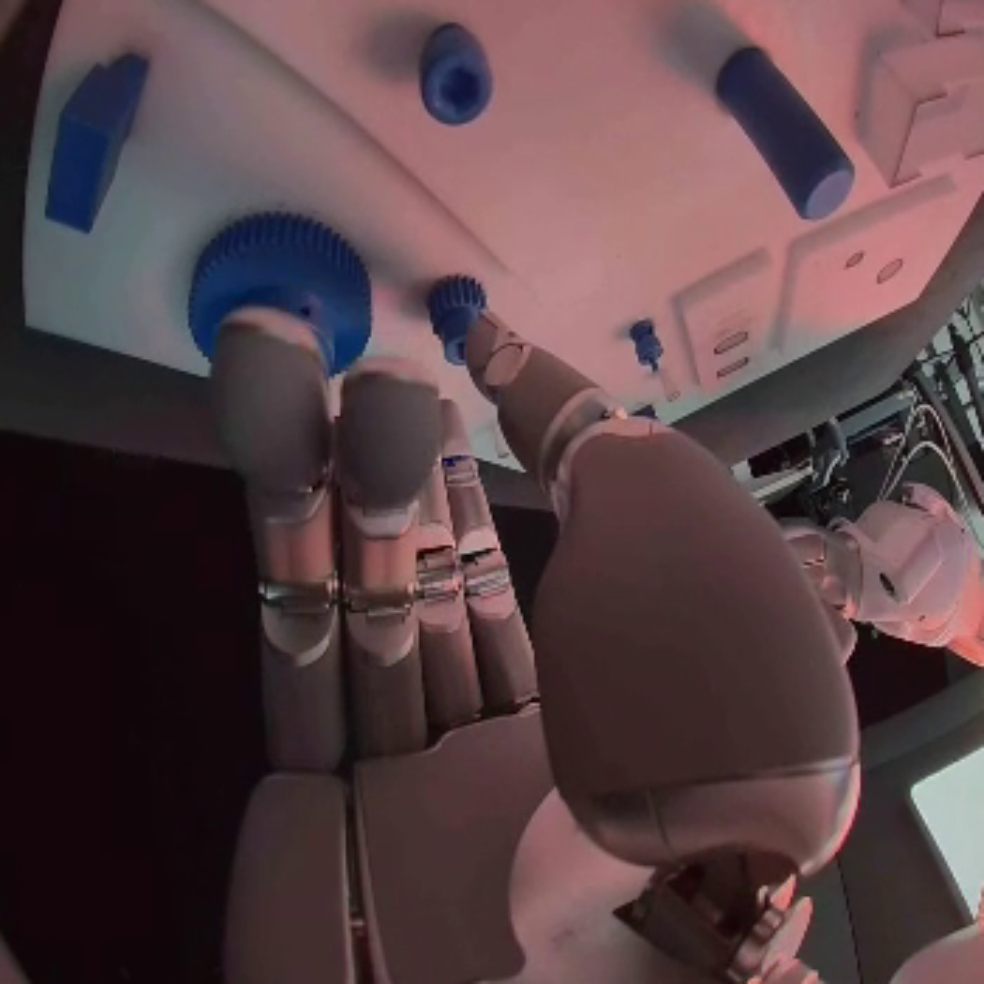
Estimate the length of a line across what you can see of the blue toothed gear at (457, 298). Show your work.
Physical size ≈ 2.2 cm
Edges: (441, 340), (467, 275)
Size in pixels = √((467 − 441)² + (340 − 275)²) = 70 px
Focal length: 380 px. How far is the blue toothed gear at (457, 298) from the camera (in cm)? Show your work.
Depth = focal length × physical size ÷ size in pixels = 380 × 2.2 ÷ 70 = 11.9 cm
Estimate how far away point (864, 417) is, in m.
1.042
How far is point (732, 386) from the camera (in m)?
0.298
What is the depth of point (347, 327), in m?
0.109
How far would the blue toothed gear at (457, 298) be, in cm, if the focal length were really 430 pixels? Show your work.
Depth = focal length × physical size ÷ size in pixels = 430 × 2.2 ÷ 70 = 13.5 cm
